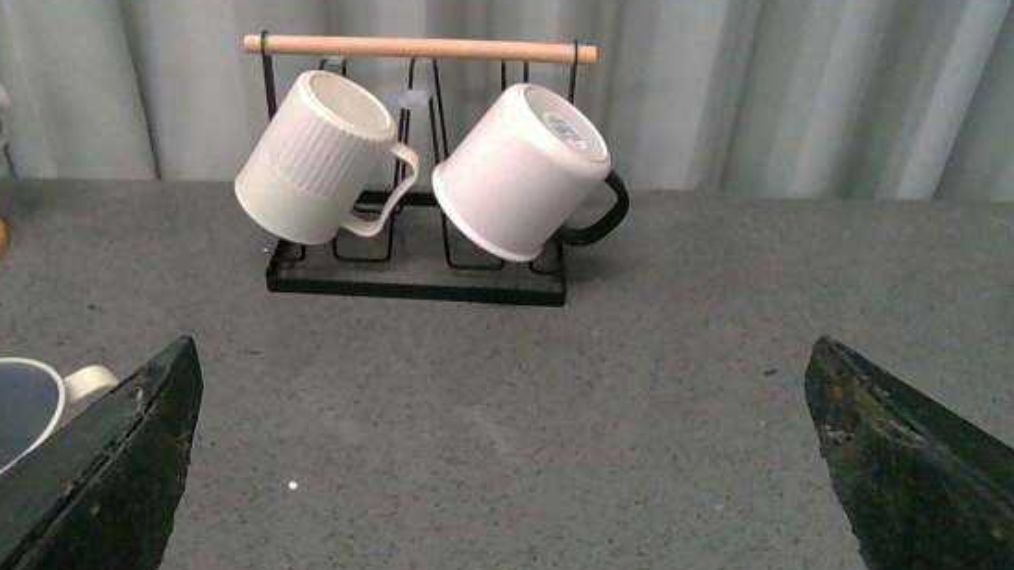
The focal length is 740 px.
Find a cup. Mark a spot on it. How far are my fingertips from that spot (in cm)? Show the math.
Where the fingertips would meet: pixel (486, 355), depth ≈ 10.0 cm
Cup: pixel (326, 139), depth ≈ 47.0 cm
Forward = object depth − fingertip depth = 47.0 − 10.0 = 37.0 cm
Right of the fingertips ≈ -7.3 cm
Down from the fingertips ≈ -5.5 cm
Distance = √(forward² + right² + down²) = √(37.0² + (-7.3)² + (-5.5)²) = 38.1 cm
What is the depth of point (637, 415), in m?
0.452
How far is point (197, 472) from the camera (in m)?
0.415
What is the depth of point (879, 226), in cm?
64.2
